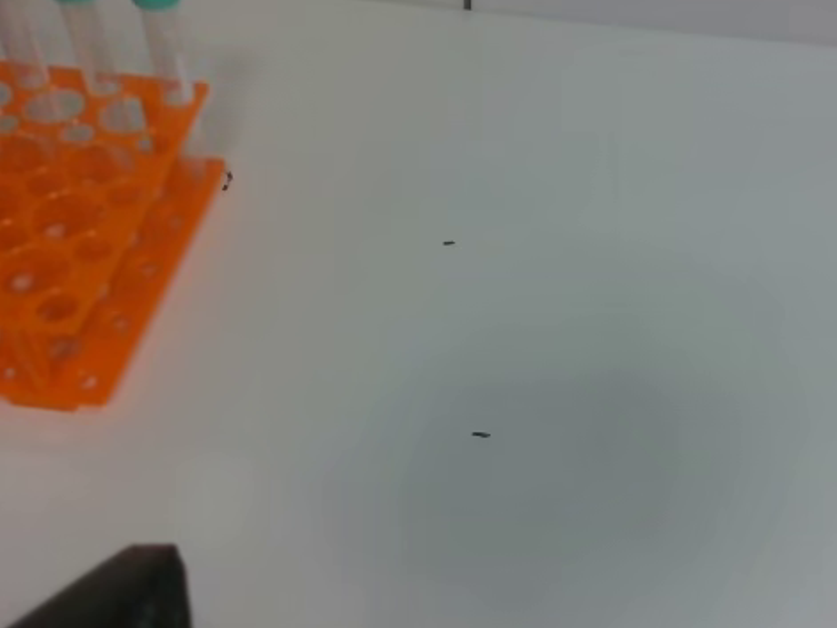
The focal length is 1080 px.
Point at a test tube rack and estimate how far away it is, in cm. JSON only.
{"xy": [102, 201], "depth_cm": 47.7}
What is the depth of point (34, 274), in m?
0.457
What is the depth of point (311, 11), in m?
0.675
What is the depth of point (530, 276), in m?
0.537
